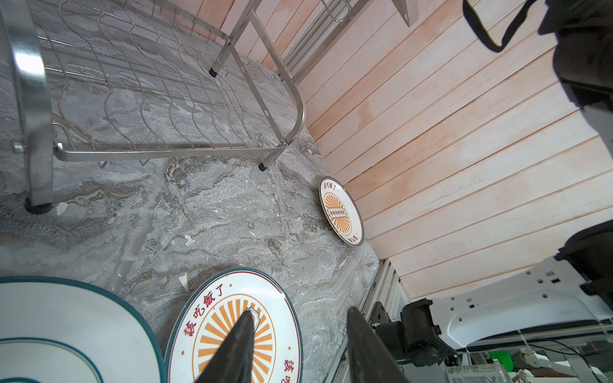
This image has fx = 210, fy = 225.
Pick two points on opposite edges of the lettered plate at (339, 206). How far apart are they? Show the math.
True size: about 19.3 cm
Opposite edges: (324, 178), (358, 245)
Apparent size = sqrt((358 - 324)^2 + (245 - 178)^2) = 75 px
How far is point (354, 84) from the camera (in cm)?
68.3
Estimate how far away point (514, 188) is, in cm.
54.9
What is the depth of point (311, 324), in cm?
35.4
